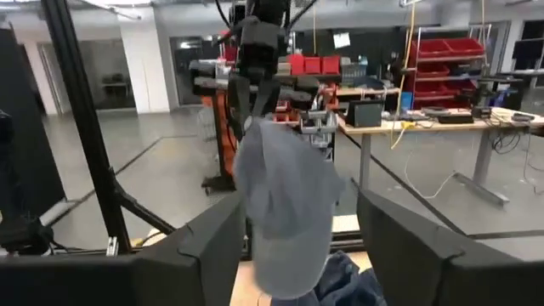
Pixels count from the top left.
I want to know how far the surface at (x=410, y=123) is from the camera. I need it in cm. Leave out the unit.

227.6

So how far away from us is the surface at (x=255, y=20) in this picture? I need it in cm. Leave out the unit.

36.2

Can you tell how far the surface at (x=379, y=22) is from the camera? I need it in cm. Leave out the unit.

467.3

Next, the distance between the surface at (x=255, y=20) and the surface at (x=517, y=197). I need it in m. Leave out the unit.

3.250

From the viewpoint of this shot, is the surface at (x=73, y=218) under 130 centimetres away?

no

